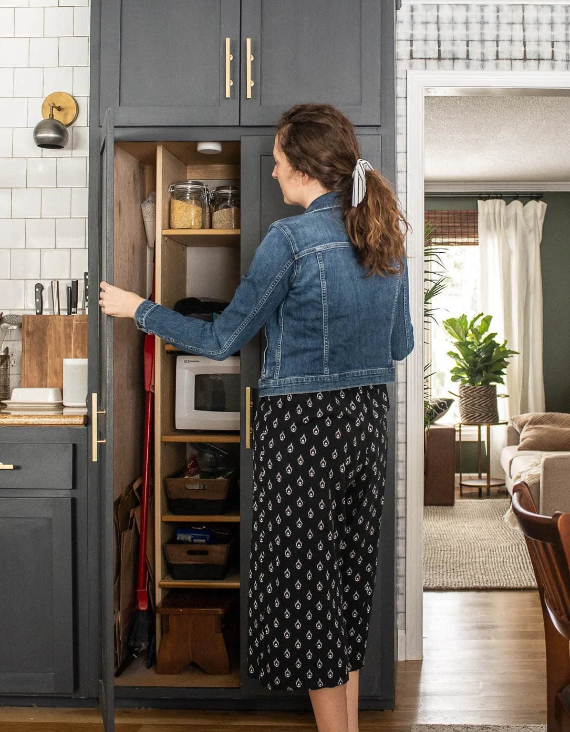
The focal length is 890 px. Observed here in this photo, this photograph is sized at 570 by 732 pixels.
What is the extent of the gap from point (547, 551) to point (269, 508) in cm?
82

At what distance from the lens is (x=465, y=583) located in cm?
429

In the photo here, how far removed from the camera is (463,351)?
7221mm

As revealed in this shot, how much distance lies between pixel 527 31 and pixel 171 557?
229 cm

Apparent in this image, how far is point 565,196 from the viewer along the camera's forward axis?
773 cm

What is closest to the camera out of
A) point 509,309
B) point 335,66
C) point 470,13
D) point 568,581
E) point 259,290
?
point 568,581

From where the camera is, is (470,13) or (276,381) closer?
(276,381)

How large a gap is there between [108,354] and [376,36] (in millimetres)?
1231

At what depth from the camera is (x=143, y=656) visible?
284 centimetres

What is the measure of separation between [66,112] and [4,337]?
33.3 inches

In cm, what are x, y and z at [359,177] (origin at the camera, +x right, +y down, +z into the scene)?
(18, -44, 208)

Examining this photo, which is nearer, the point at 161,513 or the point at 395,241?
the point at 395,241

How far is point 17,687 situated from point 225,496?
84 centimetres

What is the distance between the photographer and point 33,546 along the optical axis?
2703 mm

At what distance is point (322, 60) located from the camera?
263 centimetres

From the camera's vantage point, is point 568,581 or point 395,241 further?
point 395,241

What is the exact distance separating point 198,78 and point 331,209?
801mm

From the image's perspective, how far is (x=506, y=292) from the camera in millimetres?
7692

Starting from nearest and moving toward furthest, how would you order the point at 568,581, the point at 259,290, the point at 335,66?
the point at 568,581 → the point at 259,290 → the point at 335,66

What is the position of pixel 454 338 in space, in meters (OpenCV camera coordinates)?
(1.47, -0.24, 7.69)

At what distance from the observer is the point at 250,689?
2671mm

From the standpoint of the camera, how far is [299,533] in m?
2.14

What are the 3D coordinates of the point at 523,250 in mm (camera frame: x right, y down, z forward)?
(2079, -1004, 7688)
